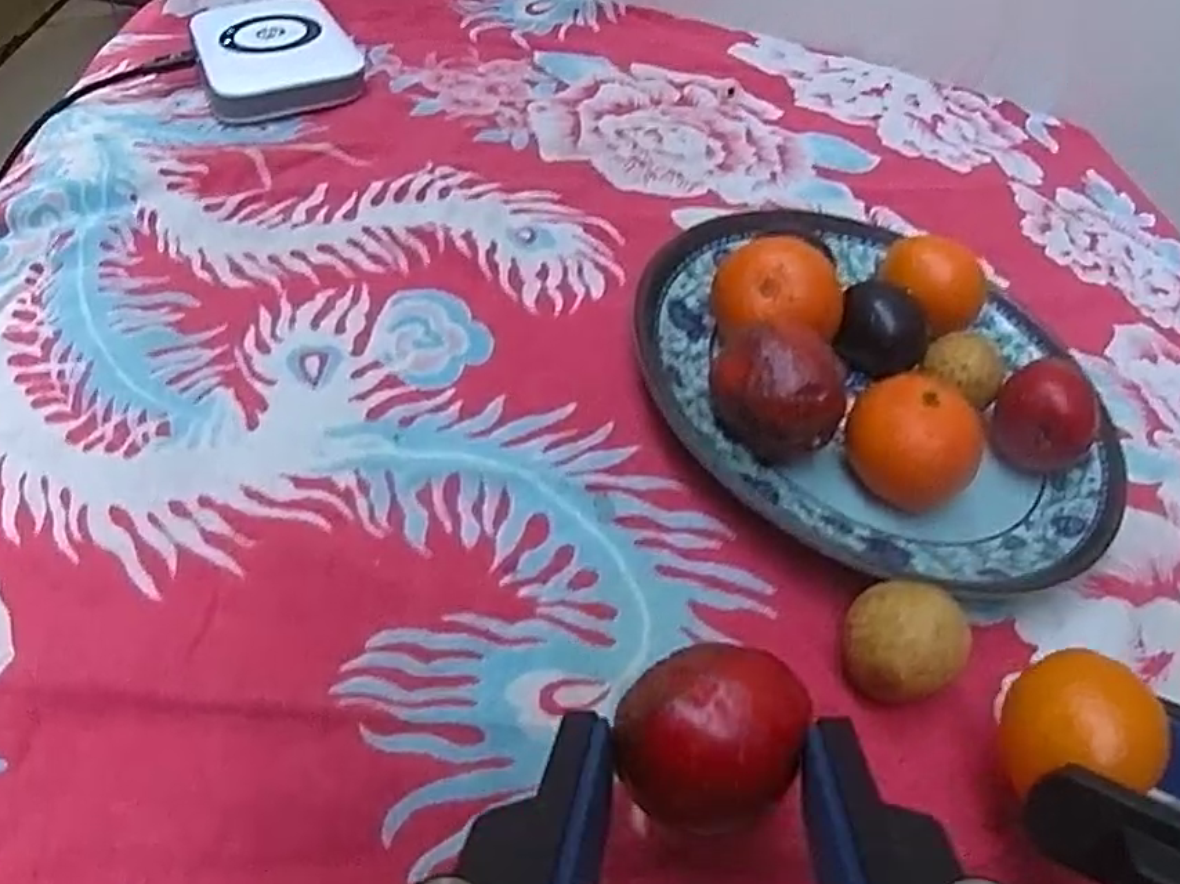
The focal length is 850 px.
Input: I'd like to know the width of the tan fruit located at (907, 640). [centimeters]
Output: About 2.6 cm, judging by the image.
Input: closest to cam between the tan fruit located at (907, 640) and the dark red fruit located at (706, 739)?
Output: Closer: the dark red fruit
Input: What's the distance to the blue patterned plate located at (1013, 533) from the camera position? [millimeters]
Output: About 211 mm.
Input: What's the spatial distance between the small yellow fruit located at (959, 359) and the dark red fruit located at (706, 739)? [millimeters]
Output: That's roughly 150 mm.
